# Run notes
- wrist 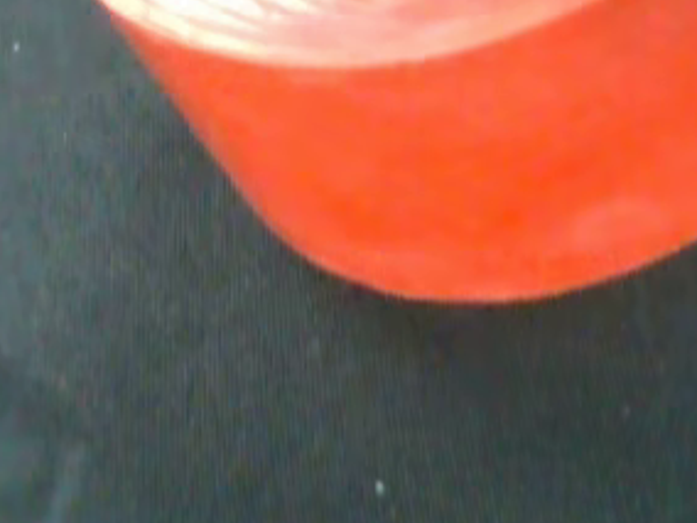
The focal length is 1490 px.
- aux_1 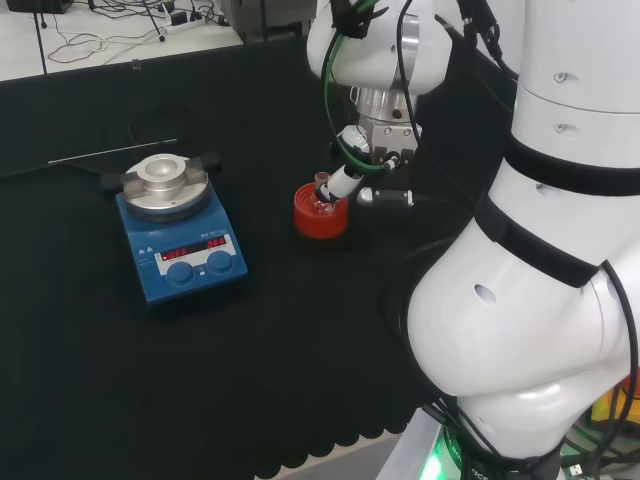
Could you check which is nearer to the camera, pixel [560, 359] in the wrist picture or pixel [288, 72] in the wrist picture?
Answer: It looks like pixel [288, 72] in the wrist picture is nearer.
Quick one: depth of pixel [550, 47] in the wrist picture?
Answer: It's roughly 0.145 m from the lens.
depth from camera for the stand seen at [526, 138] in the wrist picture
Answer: It's 0.156 m away.
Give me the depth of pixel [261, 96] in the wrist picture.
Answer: Its depth is about 0.157 m.
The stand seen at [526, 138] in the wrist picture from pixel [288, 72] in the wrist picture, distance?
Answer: Somewhere around 0.026 m.
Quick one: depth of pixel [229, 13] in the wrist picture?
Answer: Its depth is about 0.164 m.
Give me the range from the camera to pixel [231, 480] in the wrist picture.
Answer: Depth: 0.184 m.
